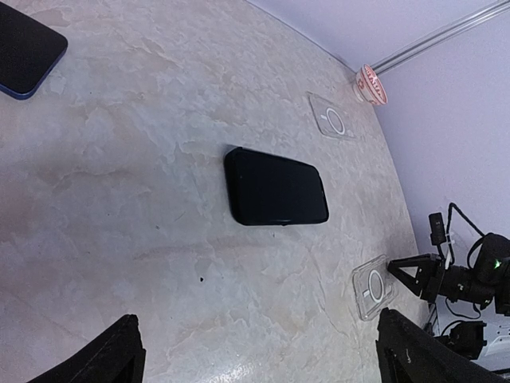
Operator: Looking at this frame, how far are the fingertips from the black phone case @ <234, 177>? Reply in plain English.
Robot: Close to 17.8cm.
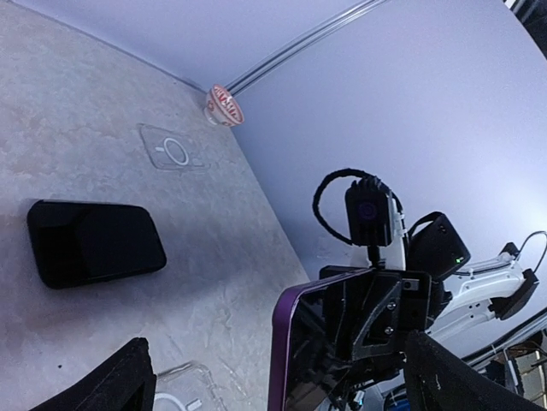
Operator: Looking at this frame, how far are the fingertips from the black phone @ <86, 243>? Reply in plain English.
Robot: Close to 21.7cm.
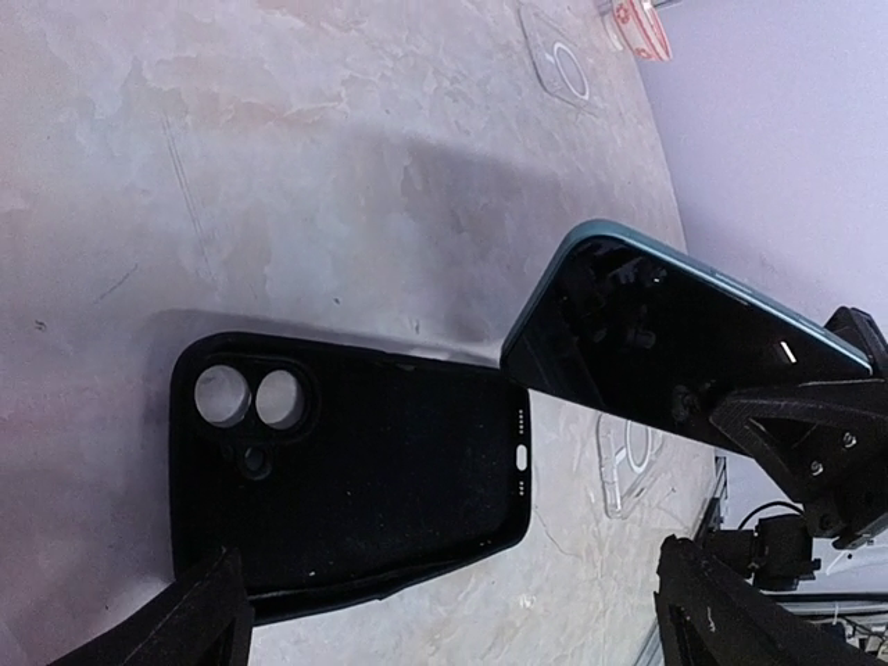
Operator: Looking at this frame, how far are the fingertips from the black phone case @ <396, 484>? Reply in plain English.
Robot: Close to 6.7cm.
